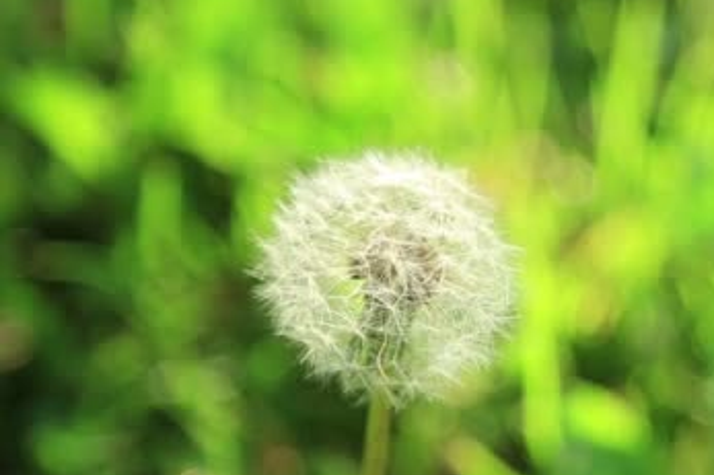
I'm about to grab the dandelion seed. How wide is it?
4.4 centimetres.
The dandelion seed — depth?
35.5 centimetres.
